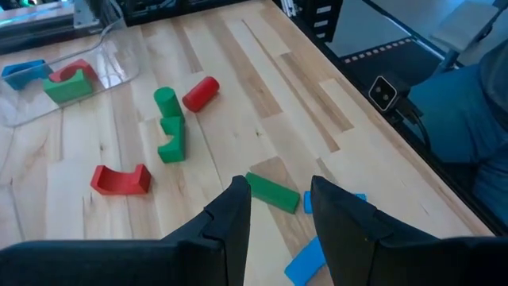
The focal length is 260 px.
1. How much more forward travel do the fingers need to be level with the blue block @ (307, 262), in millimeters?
118
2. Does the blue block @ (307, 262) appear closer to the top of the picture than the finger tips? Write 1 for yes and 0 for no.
0
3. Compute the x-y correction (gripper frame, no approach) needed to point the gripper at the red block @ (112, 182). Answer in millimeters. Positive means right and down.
(-198, 102)
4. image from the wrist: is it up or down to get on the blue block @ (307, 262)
down
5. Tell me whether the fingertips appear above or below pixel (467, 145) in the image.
below
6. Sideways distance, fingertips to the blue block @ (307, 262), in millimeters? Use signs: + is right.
44
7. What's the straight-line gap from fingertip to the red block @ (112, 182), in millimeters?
297
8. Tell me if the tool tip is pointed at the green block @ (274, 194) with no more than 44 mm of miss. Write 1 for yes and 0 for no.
0
